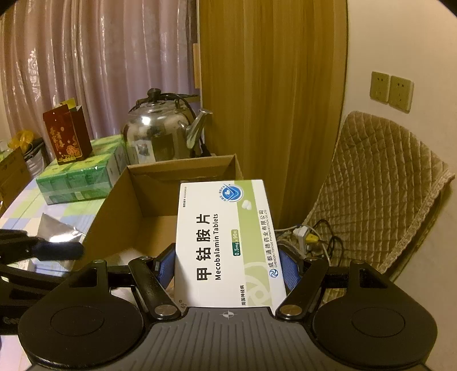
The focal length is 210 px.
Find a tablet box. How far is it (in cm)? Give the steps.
Position in the image: (226, 242)
Opposite edges: (176, 243), (276, 245)
Size in pixels = sqrt((276 - 176)**2 + (245 - 243)**2) = 100 px
True size ~ 6.2 cm
Distance from the camera = focal length * true size / size in pixels = 210 * 6.2 / 100 = 13.0 cm
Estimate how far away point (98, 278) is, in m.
0.07
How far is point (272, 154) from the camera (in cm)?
73.5
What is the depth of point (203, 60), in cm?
52.4
